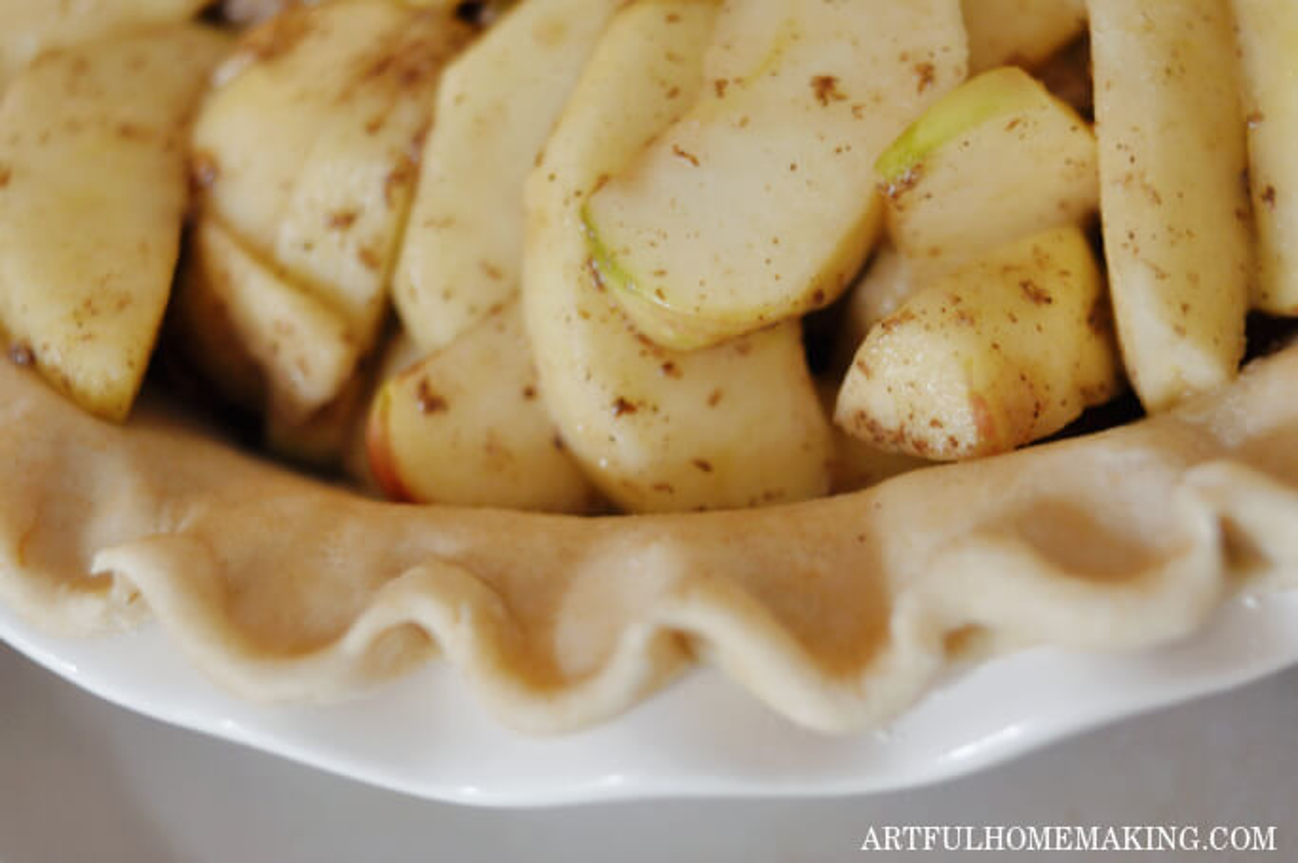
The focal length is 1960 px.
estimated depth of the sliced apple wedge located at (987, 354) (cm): 21
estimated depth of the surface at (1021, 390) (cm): 21
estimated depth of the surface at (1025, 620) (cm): 19
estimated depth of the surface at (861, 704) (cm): 19
